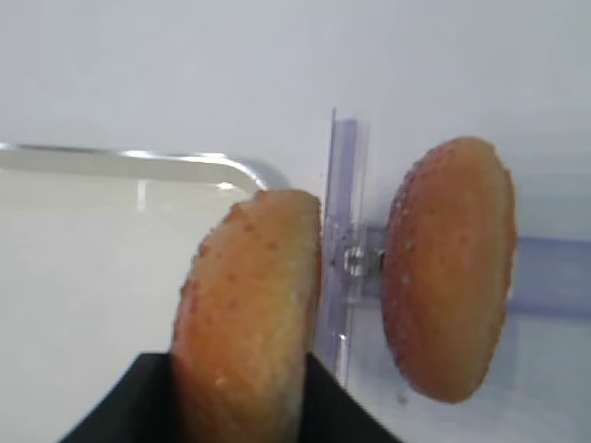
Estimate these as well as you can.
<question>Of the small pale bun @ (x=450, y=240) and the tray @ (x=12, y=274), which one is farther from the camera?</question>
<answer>the tray</answer>
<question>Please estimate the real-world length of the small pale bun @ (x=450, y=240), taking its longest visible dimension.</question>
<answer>around 85 mm</answer>
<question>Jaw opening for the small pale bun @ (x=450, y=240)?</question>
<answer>around 40 mm</answer>
